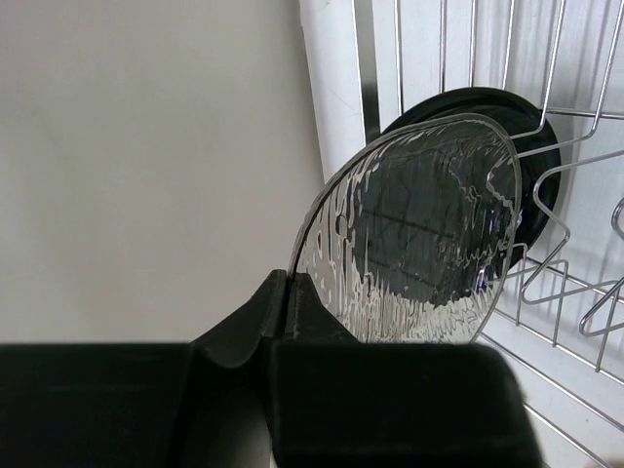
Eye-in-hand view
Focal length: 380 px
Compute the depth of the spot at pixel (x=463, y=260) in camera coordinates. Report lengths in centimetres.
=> The camera is 20.5 centimetres from the spot at pixel (x=463, y=260).
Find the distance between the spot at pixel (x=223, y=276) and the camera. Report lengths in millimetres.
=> I'd estimate 577 millimetres.
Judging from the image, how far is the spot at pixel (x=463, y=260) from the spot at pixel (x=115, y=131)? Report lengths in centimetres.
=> Straight line: 41.4 centimetres.
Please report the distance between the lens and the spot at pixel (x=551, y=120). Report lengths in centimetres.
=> About 25.4 centimetres.
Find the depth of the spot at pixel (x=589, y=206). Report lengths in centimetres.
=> Roughly 25.0 centimetres from the viewpoint.
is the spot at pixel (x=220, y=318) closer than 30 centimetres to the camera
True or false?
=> false
